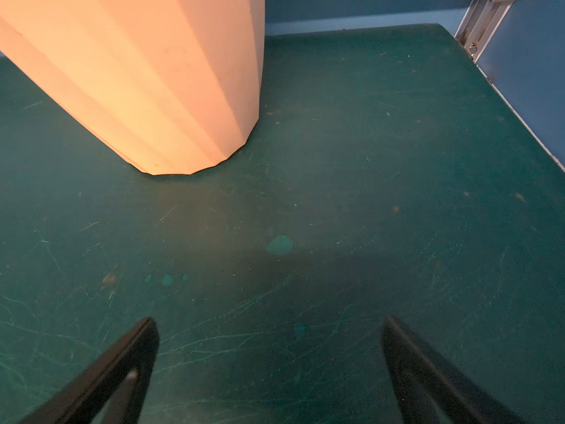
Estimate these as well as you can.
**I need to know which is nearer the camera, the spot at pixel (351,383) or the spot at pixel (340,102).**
The spot at pixel (351,383) is nearer.

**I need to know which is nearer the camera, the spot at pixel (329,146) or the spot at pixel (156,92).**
The spot at pixel (156,92) is nearer.

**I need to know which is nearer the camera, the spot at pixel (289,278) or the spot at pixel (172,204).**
The spot at pixel (289,278) is nearer.

